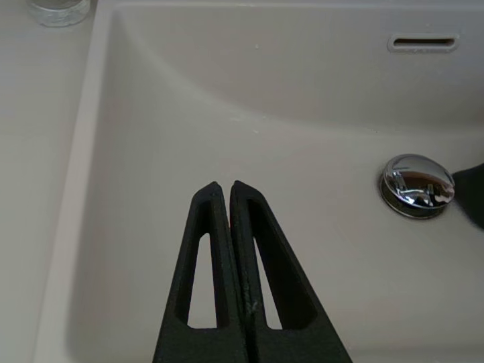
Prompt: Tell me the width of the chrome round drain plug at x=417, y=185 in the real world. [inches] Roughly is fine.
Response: Around 3 inches across.

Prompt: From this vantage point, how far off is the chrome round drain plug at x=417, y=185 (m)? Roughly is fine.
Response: I'd estimate 0.43 meters.

